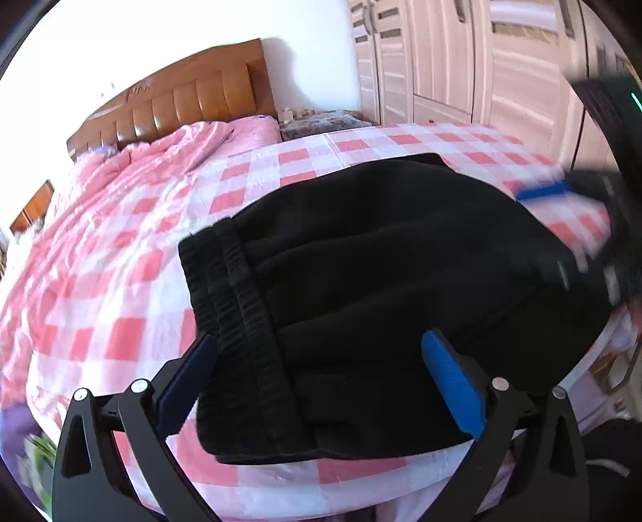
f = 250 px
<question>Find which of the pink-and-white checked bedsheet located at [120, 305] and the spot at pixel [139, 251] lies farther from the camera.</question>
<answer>the spot at pixel [139, 251]</answer>
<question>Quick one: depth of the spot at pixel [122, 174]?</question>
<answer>about 83.9 cm</answer>
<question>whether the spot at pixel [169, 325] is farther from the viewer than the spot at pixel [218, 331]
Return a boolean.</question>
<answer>true</answer>
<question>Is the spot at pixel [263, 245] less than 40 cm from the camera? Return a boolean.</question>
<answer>true</answer>
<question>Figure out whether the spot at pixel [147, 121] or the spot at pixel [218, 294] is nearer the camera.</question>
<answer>the spot at pixel [218, 294]</answer>
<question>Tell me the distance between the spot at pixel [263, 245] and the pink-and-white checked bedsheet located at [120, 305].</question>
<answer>about 23.5 cm</answer>
